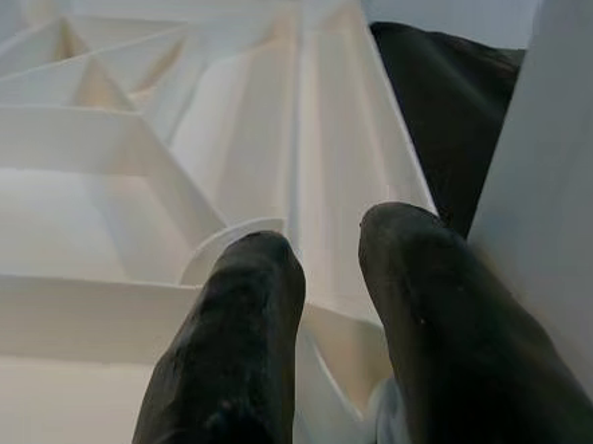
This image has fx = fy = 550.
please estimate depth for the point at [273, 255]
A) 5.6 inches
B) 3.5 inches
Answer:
B)
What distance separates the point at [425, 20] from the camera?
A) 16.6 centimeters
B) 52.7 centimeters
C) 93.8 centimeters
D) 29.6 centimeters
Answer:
B)
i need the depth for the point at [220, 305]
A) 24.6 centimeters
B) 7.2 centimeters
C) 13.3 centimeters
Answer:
B)
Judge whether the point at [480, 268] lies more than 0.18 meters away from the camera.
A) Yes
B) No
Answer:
B)
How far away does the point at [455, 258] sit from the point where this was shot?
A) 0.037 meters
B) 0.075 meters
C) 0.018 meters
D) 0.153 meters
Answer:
B)
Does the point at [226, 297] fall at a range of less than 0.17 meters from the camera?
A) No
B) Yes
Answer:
B)
